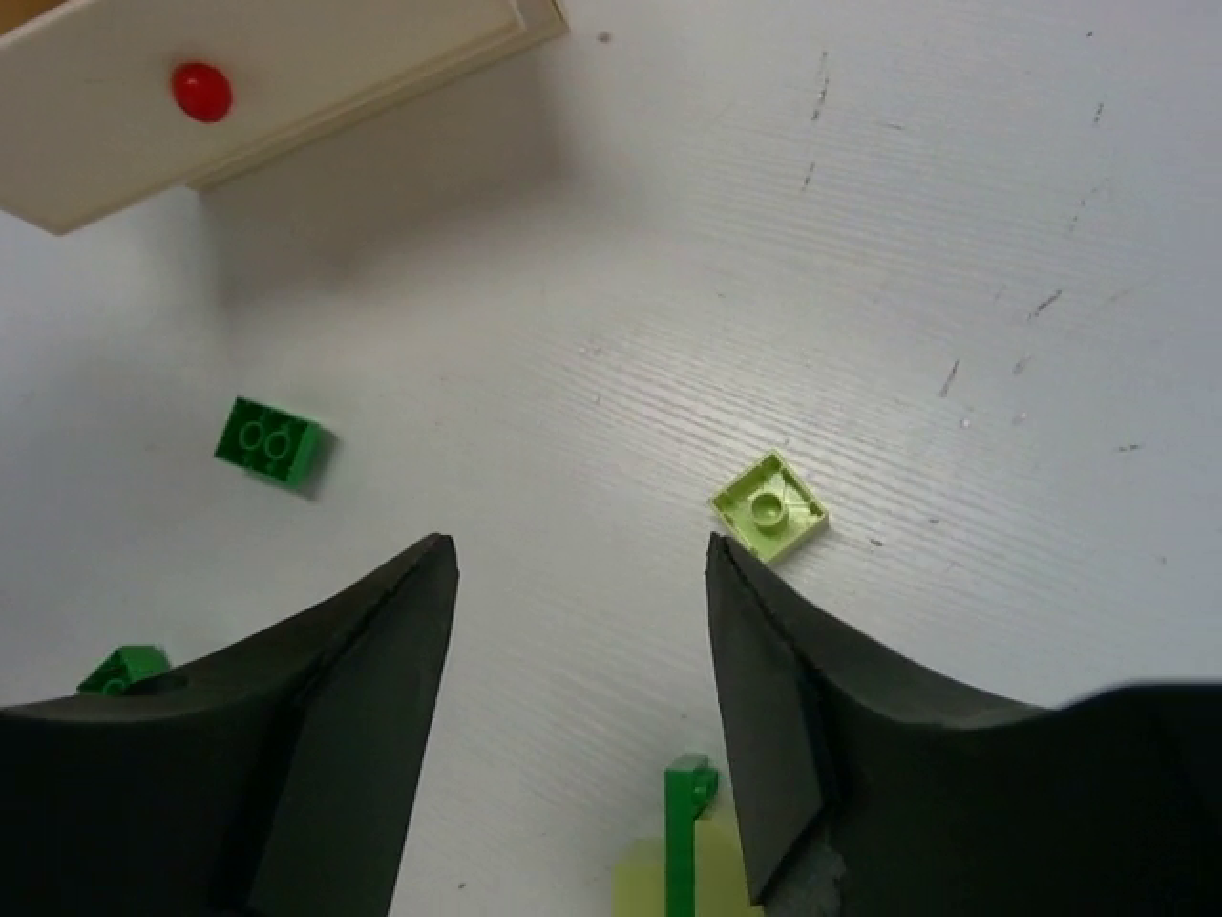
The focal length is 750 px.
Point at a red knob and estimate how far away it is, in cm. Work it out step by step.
Location: (201, 86)
Opposite edges: (189, 116), (213, 68)
Span in pixels = √((213 − 189)² + (116 − 68)²) = 54 px
Actual span ≈ 1.8 cm
Depth = focal length × actual span / span in pixels = 750 × 1.8 / 54 = 25.0 cm
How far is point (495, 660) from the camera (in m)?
0.315
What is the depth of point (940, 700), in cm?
7.3
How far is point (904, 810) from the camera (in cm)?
5.7
